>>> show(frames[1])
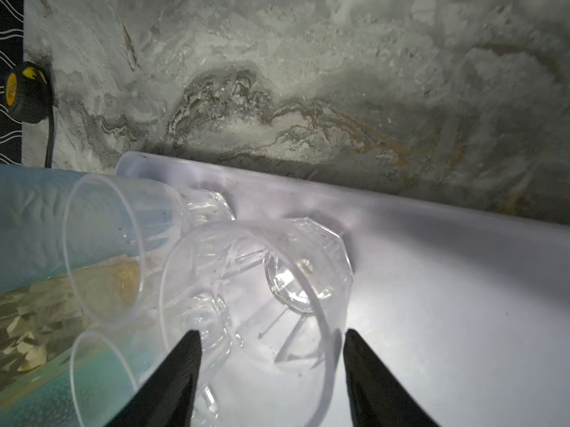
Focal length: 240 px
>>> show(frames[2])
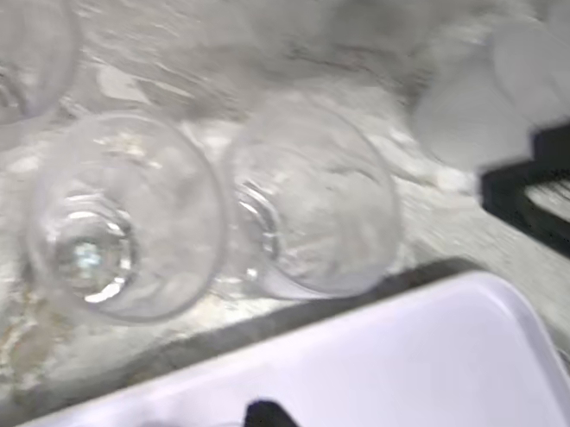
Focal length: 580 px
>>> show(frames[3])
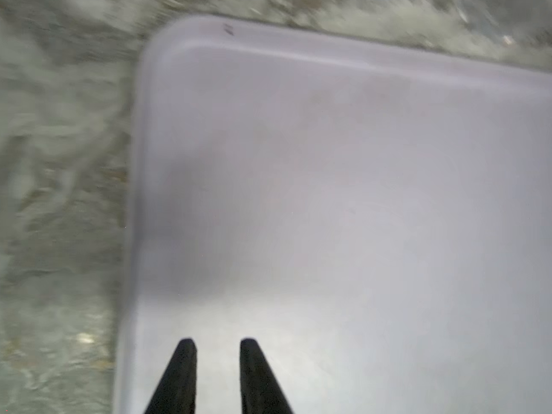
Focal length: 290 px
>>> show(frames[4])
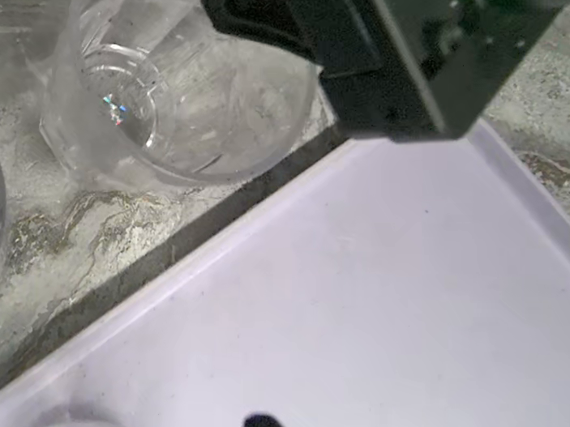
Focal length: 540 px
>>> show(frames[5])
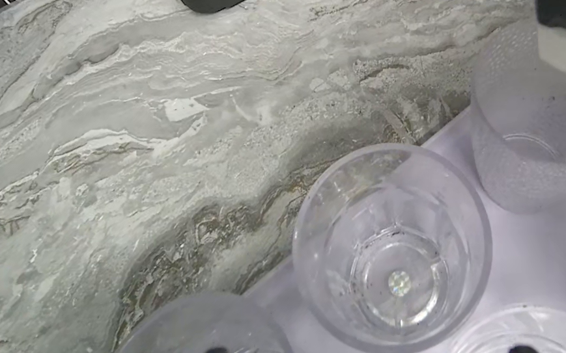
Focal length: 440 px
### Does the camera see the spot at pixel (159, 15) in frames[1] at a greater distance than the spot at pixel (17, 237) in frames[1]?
Yes

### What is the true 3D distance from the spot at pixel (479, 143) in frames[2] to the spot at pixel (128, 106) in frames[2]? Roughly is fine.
Best guess: 214 mm.

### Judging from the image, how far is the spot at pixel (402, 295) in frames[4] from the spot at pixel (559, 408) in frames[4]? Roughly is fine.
Roughly 75 mm.

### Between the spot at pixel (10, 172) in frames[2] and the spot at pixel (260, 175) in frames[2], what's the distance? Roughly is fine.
It comes to 152 mm.

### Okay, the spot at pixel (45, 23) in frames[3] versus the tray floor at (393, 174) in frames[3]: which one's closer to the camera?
It looks like the spot at pixel (45, 23) in frames[3] is nearer.

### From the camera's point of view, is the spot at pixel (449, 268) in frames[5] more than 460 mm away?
No

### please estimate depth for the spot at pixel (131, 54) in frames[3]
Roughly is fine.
136 mm or so.

